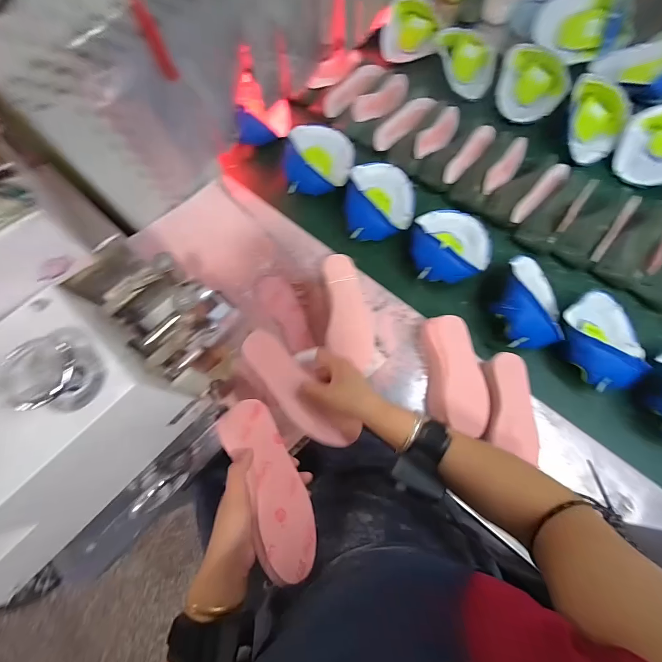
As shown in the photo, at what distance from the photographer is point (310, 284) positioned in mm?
663

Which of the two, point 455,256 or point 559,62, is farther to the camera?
point 559,62

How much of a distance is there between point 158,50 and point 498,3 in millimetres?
975

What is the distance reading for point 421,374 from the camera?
0.619 metres

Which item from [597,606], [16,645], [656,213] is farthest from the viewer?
[16,645]

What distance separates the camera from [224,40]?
1.897 ft

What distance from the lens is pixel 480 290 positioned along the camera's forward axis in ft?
2.168

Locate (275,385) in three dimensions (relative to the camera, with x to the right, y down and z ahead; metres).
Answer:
(-0.082, 0.081, 0.475)

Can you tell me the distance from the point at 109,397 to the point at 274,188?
656mm

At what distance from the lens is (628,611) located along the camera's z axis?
25.4cm

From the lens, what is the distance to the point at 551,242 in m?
0.681

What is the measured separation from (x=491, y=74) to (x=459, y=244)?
55.8cm

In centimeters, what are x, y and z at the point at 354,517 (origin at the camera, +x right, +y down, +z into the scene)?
(3.4, 26.2, 45.1)

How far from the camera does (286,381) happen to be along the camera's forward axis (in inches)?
18.75

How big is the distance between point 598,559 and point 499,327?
40.6 centimetres

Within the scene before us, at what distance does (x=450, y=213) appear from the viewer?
69.8 cm

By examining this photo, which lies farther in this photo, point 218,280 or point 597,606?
point 218,280

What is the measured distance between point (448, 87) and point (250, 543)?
1.126m

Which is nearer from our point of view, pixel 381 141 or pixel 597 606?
pixel 597 606

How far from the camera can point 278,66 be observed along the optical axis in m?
0.701

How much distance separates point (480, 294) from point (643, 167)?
22.36 inches

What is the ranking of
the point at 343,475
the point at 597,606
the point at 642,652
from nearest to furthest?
1. the point at 642,652
2. the point at 597,606
3. the point at 343,475

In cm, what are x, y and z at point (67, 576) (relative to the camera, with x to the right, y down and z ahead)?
(-44.4, 41.3, 53.9)
